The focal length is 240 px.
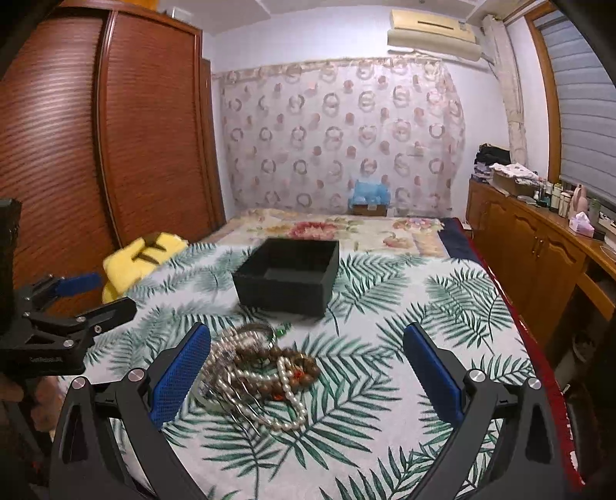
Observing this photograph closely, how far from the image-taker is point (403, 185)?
1965 mm

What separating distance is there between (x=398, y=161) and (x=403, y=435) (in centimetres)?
215.5

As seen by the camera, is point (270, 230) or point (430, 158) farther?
point (430, 158)

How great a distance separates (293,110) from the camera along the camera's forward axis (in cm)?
186.9

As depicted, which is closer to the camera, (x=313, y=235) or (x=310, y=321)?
(x=310, y=321)

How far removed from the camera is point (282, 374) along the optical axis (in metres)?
0.213

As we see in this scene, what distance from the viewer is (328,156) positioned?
2021 millimetres

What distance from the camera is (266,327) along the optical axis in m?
0.290

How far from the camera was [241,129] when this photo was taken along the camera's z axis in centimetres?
203.1

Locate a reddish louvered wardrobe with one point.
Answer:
[115,134]

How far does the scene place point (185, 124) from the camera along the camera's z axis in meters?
1.060

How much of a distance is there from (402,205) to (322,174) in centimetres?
80.0

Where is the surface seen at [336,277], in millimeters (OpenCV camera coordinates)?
(49, 29, 390)

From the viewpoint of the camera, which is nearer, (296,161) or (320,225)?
(320,225)

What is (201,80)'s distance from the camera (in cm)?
105.0

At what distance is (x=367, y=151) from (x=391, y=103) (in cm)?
52.0

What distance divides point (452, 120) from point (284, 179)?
67.27 inches

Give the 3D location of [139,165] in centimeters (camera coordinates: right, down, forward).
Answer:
(-75.9, -42.9, 81.3)
